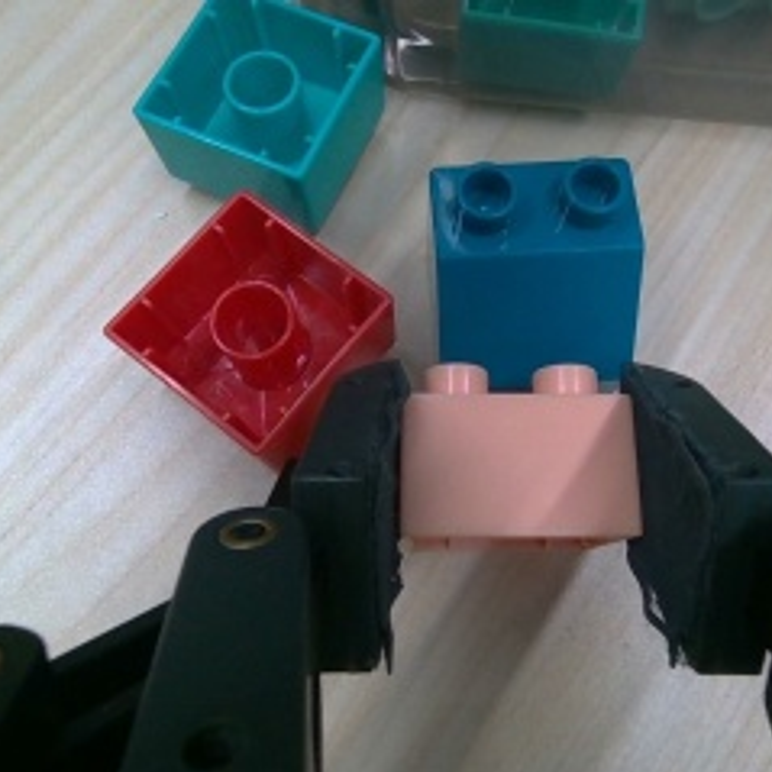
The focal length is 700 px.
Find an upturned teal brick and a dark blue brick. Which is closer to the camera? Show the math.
Upturned teal brick: pixel (260, 104), depth: about 12.7 cm
Dark blue brick: pixel (537, 269), depth: about 10.6 cm
Compare the depths: 10.6 < 12.7
Closer: dark blue brick
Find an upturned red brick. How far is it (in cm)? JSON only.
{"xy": [250, 331], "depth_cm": 11.5}
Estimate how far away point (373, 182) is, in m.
0.140
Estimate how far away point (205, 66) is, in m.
0.126
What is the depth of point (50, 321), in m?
0.130
